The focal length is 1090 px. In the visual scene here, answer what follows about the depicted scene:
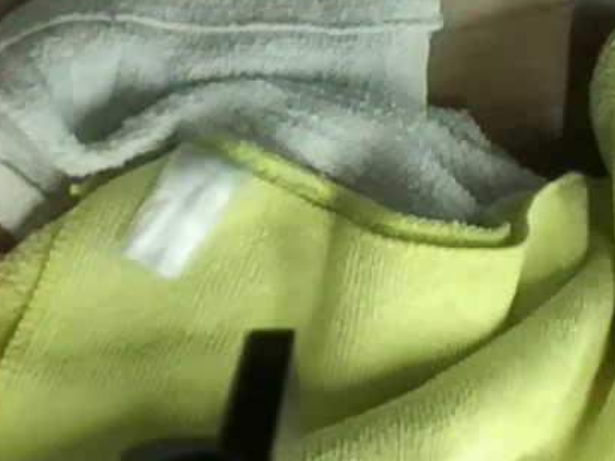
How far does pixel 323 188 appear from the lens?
0.305 metres

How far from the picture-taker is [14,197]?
0.977 feet

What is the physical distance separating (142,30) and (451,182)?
9.6cm

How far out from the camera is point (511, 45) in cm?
36.3

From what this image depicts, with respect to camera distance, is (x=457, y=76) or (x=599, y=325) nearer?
(x=599, y=325)

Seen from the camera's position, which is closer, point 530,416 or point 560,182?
point 530,416

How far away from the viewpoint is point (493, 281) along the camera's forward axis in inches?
11.81

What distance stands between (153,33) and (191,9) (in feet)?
0.047

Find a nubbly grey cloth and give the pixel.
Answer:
(203,66)

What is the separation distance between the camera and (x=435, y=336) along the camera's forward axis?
0.975ft

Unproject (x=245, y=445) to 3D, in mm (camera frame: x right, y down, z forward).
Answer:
(-7, 25, 127)

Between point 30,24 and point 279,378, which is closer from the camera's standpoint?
point 279,378

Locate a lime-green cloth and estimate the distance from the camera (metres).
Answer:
(473, 391), 0.289 metres

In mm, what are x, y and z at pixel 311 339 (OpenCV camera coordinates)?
(1, 30, 299)

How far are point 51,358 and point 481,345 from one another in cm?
11.6

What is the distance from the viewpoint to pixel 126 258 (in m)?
0.285

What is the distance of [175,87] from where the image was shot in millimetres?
297

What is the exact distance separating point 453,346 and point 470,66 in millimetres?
106

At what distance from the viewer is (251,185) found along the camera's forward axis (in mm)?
293
